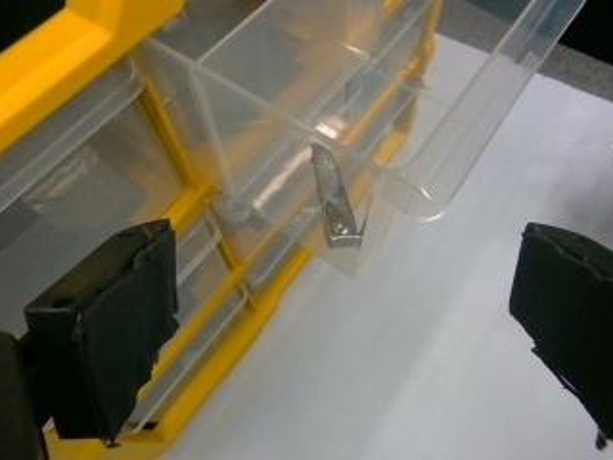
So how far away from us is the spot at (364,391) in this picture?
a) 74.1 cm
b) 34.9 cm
b

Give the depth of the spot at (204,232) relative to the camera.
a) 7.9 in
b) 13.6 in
a

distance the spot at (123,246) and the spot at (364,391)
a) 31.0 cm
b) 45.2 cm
a

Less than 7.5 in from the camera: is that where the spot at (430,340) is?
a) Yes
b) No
b

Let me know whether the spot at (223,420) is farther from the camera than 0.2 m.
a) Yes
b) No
a

